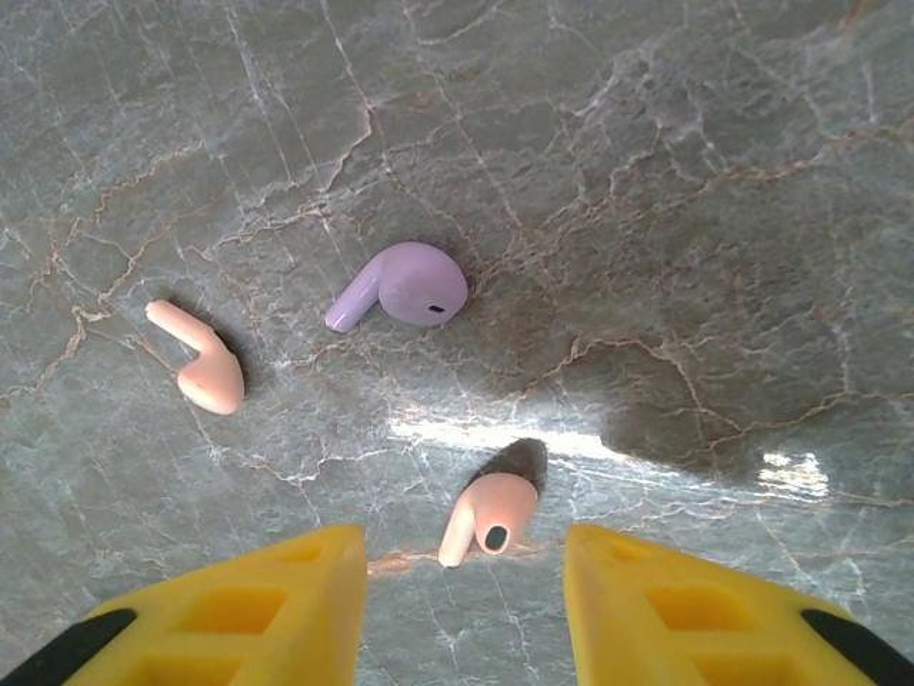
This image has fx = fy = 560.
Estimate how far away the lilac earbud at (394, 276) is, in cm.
10.9
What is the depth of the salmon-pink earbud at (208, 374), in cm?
13.9
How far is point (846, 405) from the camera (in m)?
0.092
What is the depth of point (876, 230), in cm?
8.3
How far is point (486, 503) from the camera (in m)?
0.117
